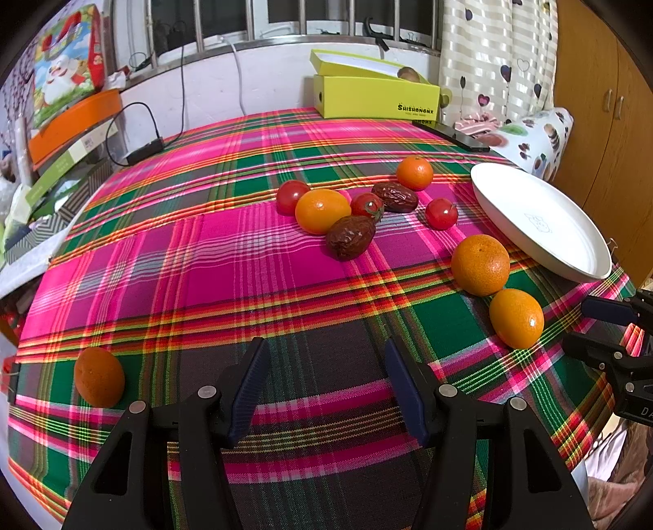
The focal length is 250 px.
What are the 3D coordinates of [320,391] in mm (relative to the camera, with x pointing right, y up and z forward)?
(-3, -54, 111)

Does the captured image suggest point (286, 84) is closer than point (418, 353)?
No

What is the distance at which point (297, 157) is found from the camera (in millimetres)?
290

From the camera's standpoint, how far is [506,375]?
4.18 inches

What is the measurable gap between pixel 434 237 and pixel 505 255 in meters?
0.06

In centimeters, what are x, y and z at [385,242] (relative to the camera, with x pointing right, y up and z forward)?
(4.4, 2.5, 17.9)

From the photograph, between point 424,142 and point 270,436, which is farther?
point 424,142

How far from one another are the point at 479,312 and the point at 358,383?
8.9cm

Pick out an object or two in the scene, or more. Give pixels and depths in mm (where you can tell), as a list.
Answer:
- wooden cupboard (604, 122)
- yellow box (376, 96): 418 mm
- lone orange (99, 377)

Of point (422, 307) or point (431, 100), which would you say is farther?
point (431, 100)

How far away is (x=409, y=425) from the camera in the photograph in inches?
2.87

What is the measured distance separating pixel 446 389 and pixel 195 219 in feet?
0.74

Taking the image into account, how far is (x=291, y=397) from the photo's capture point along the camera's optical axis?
0.356 ft

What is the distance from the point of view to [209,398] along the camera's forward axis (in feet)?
0.23

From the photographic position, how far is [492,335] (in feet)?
0.41

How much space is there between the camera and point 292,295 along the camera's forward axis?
0.489 ft

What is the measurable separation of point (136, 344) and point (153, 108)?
708 millimetres

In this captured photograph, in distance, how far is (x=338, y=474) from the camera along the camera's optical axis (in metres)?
0.08
